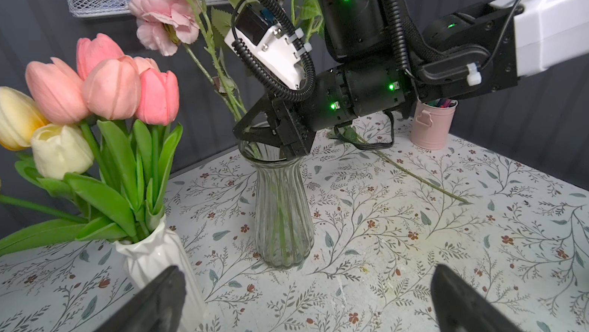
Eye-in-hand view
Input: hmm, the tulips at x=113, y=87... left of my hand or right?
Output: left
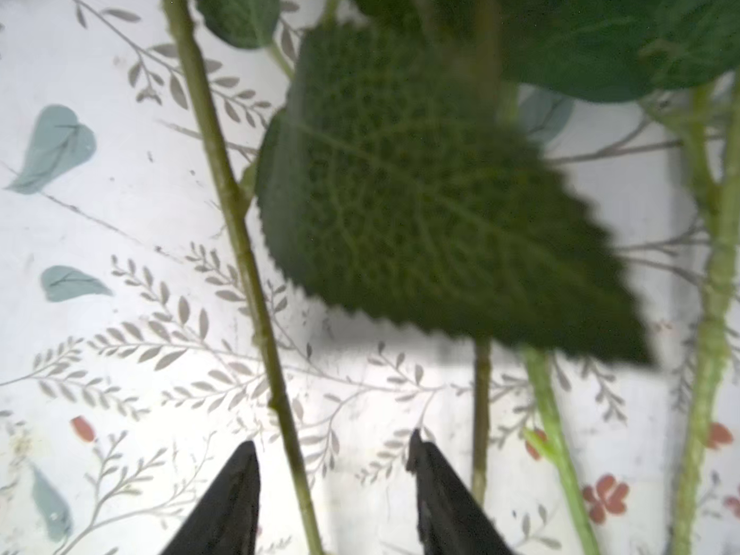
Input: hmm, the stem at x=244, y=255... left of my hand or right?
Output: left
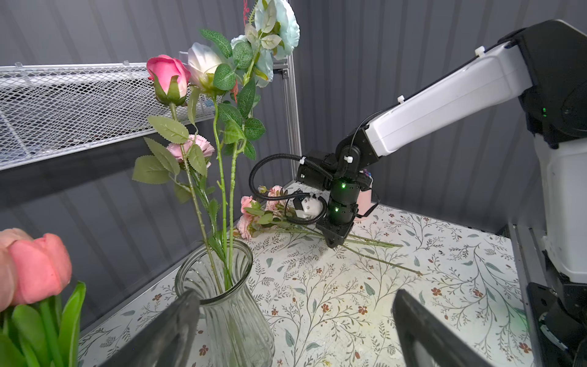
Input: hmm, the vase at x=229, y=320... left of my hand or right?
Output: left
